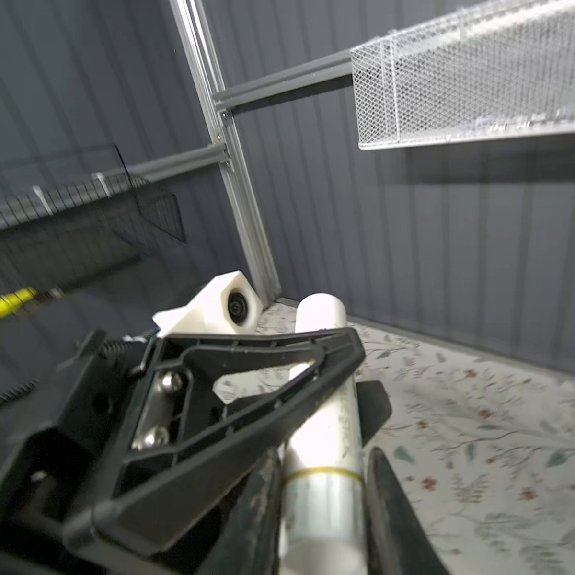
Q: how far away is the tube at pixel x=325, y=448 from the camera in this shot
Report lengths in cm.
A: 9.3
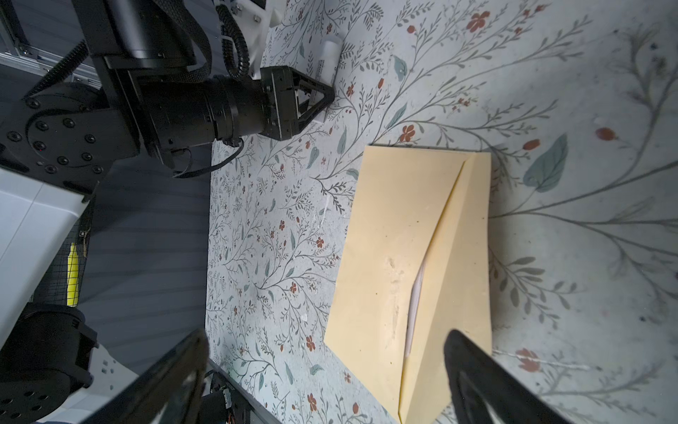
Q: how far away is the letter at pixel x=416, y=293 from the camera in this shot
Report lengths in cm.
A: 20.4
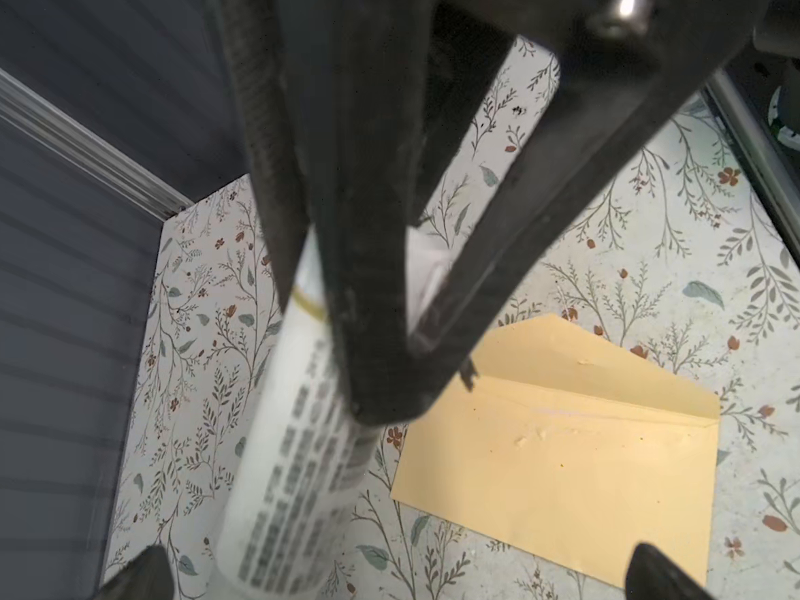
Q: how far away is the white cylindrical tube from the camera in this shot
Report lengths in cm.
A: 8.3
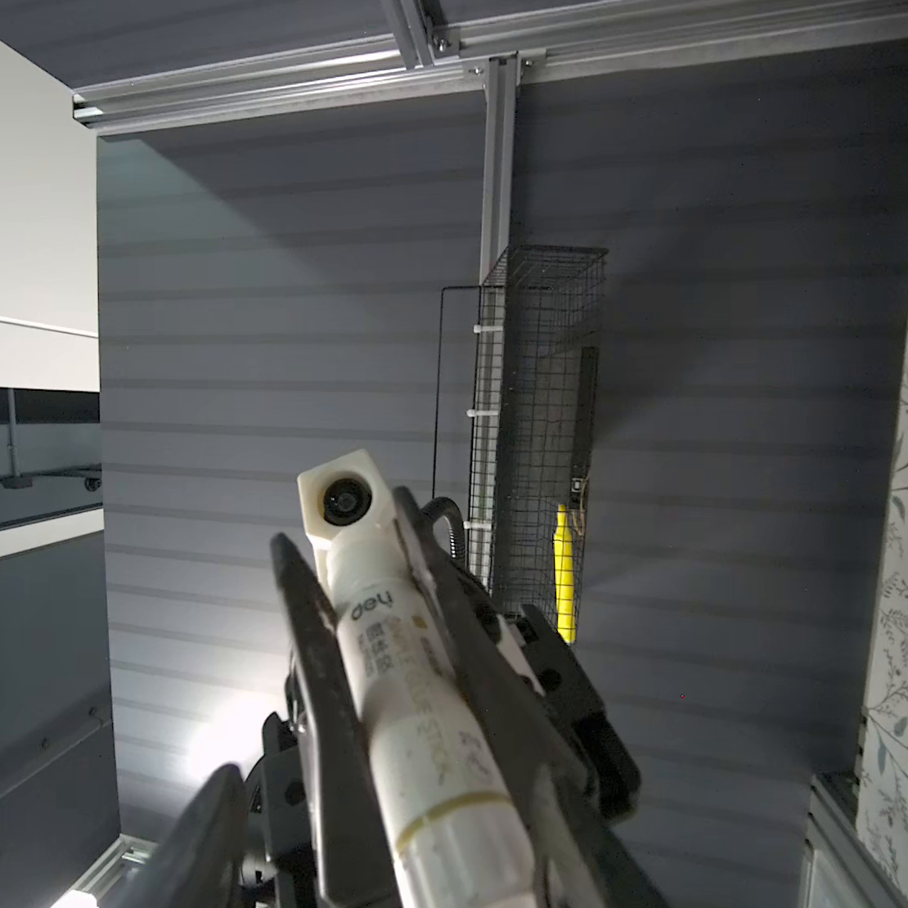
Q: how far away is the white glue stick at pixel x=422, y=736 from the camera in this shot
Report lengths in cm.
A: 11.0
